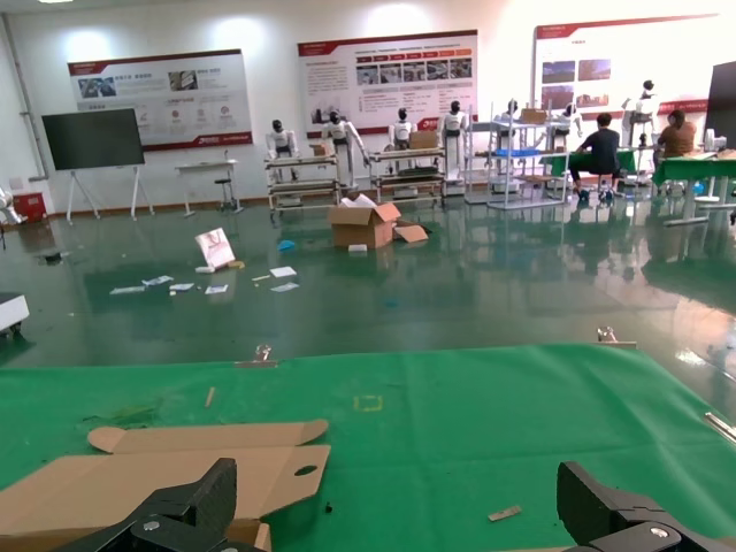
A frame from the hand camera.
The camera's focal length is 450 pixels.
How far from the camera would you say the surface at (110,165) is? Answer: 6.32 metres.
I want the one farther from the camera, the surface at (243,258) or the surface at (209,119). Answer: The surface at (209,119).
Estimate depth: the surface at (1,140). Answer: 5.83 metres.
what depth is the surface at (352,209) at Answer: 4.51 metres.
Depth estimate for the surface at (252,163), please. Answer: 6.99 metres.
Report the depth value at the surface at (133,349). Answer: 2.84 metres.
